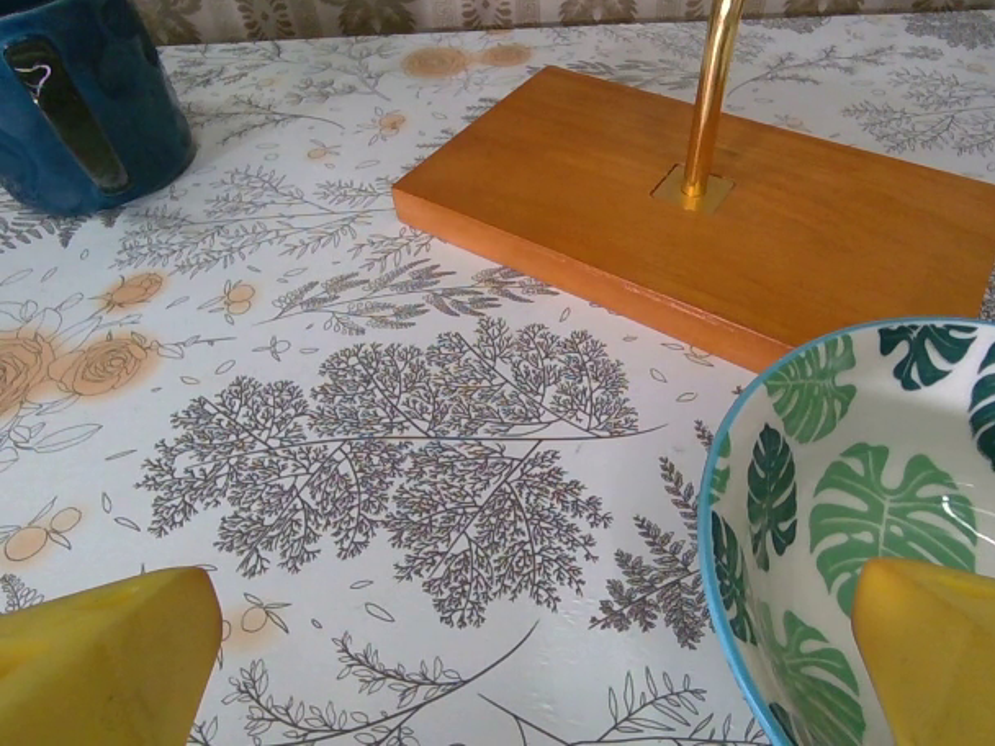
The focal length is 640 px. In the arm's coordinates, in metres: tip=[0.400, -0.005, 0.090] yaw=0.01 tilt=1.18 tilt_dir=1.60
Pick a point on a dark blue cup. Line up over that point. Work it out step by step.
Dark blue cup: at (95, 136)
Going straight down, the gripper lands at: (550, 722)
Error right in the picture ~ -0.162 m
Error up in the picture ~ 0.185 m
Picture right, in the arm's axes = (cos(yaw), sin(yaw)) = (cos(0.01), sin(0.01)) = (1.000, 0.010)
Picture up, in the arm's axes = (-sin(yaw), cos(yaw)) = (-0.010, 1.000)
Move = error right * picture right + error up * picture up = -0.162 * (1.000, 0.010) + 0.185 * (-0.010, 1.000) = (-0.164, 0.183) m
Goal = tip + move = (0.400, -0.005) + (-0.164, 0.183) = (0.236, 0.178) m
Distance to move = sqrt((-0.164)**2 + 0.183**2) = 0.246 m
Lined up already (within 0.02 m)? 0.246 >= 0.02, so no
